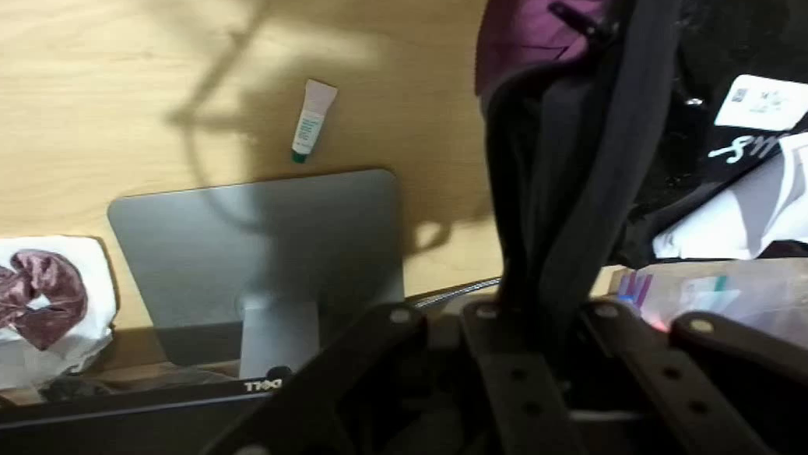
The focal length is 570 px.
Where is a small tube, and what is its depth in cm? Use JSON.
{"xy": [321, 93], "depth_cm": 45.4}
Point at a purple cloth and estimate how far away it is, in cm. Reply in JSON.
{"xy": [511, 29], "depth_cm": 43.8}
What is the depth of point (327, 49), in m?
0.436
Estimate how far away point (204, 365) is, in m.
0.593
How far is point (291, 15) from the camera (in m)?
0.418
